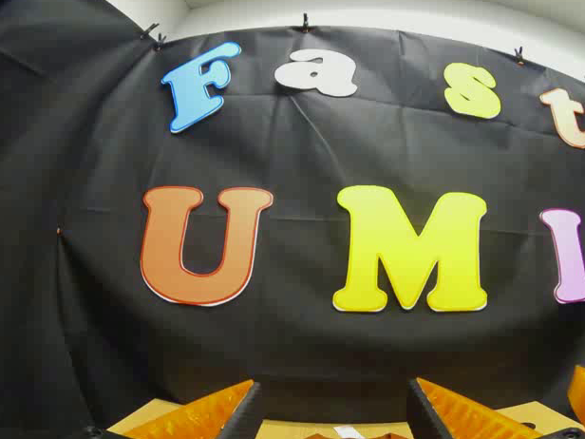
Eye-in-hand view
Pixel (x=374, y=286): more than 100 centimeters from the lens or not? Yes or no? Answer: no
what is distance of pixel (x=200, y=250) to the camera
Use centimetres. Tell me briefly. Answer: Judging by eye, pixel (x=200, y=250) is 64.6 centimeters from the camera.
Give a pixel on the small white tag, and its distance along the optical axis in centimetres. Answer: (x=349, y=432), 50.8 centimeters
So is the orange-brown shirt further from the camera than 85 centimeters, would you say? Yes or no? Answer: I don't see any orange-brown shirt in this image.
